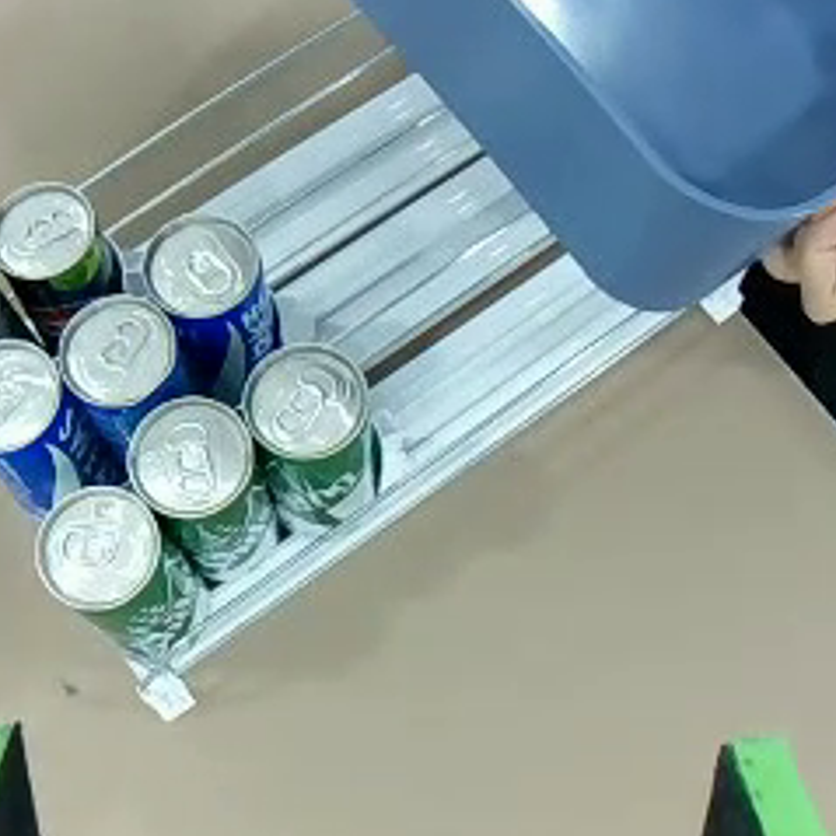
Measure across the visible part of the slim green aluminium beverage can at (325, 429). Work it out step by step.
Physical span ≈ 4.4 cm
Opposite edges: (264, 450), (367, 416)
Span in pixels = √((367 - 264)² + (450 - 416)²) = 108 px
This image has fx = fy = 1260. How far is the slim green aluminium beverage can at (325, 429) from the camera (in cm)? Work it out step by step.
Distance = focal length · physical span / span in pixels = 1260 · 4.4 / 108 = 51.3 cm
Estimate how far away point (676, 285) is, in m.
0.422
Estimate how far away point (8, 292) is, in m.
0.593
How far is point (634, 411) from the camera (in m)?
0.657
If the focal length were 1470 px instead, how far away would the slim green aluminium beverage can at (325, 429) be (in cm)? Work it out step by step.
Distance = focal length · physical span / span in pixels = 1470 · 4.4 / 108 = 59.9 cm
